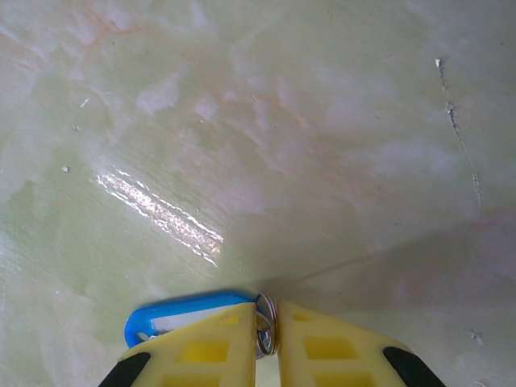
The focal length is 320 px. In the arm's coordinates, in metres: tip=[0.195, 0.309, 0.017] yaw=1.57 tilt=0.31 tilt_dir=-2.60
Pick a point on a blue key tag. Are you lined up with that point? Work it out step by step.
Blue key tag: at (172, 313)
Spot straight below the gripper: (266, 314)
Gap right in the picture ≈ -0.031 m
Gap up in the picture ≈ -0.003 m
Picture right, in the arm's axes = (cos(yaw), sin(yaw)) = (cos(1.57), sin(1.57)) = (0.001, 1.000)
Picture up, in the arm's axes = (-sin(yaw), cos(yaw)) = (-1.000, 0.001)
Move = gap right · picture right + gap up · picture up = -0.031 · (0.001, 1.000) + (-0.003) · (-1.000, 0.001) = (0.003, -0.031) m
Target = tip + move = (0.195, 0.309) + (0.003, -0.031) = (0.198, 0.278) m
Distance to move = √(0.003² + (-0.031)²) = 0.031 m
Lined up (within 0.02 m)? 0.031 ≥ 0.02, so no
